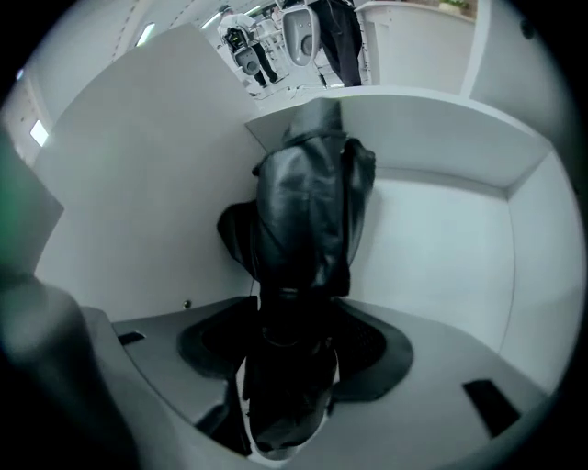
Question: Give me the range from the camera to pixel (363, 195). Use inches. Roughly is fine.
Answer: 3 in

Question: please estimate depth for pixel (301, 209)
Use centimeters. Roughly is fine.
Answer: 7 cm

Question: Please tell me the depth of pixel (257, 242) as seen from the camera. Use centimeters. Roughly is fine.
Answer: 8 cm

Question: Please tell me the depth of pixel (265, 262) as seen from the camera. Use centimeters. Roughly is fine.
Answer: 8 cm

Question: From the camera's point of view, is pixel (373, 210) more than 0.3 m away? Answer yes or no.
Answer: no

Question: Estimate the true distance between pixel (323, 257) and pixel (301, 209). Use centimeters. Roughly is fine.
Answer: 3 cm

